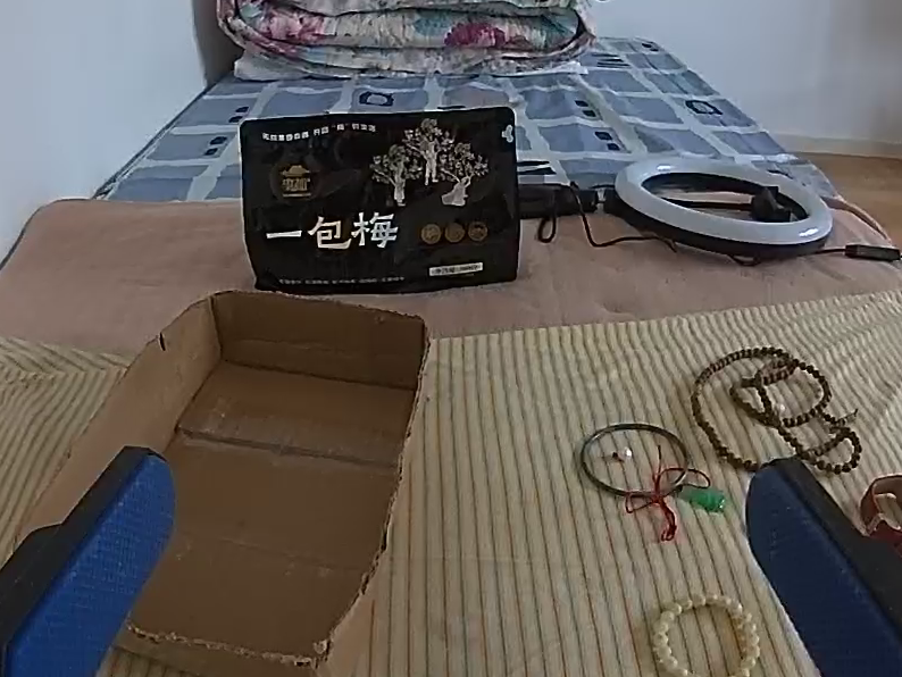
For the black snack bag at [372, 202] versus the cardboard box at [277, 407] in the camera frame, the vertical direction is up.
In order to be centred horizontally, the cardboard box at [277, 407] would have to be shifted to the right.
